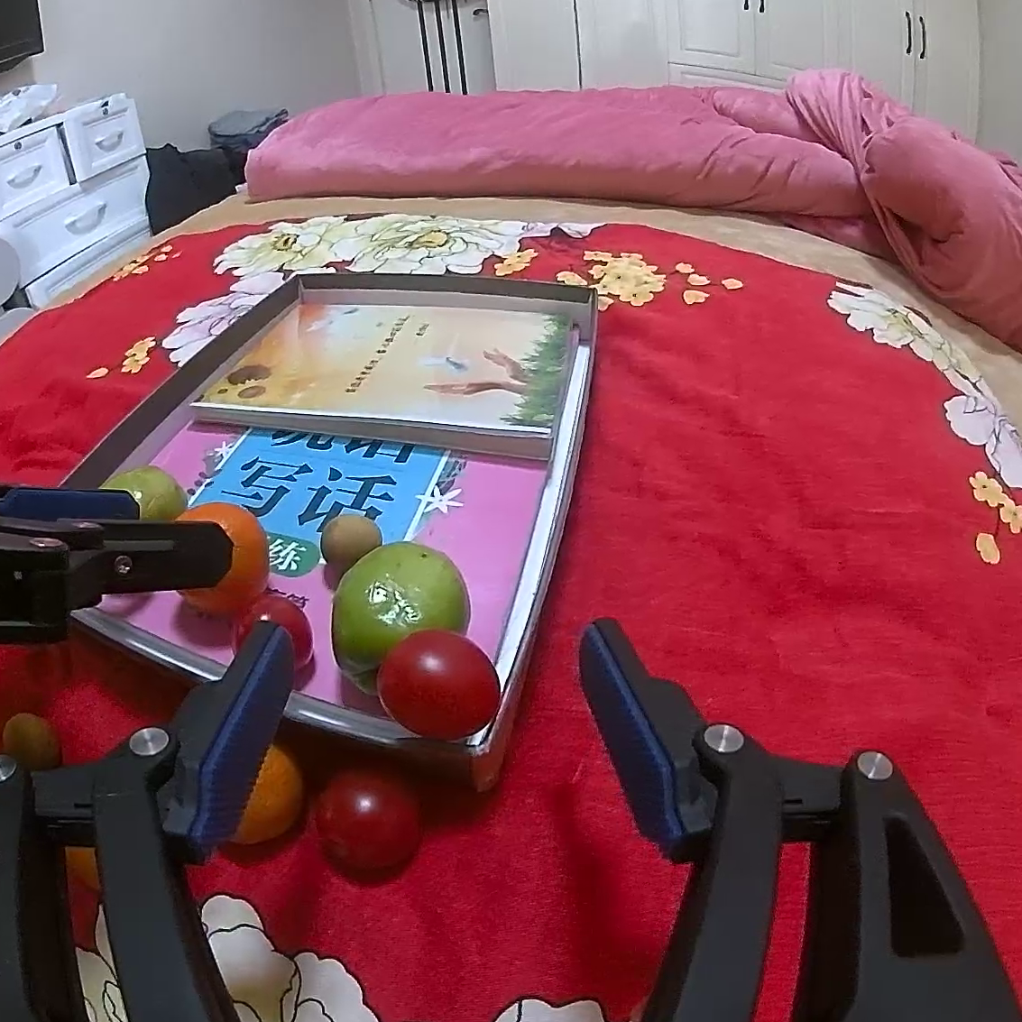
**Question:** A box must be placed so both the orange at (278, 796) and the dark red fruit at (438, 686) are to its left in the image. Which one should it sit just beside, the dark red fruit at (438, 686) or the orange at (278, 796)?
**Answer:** the dark red fruit

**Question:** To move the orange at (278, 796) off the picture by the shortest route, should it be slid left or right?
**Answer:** left

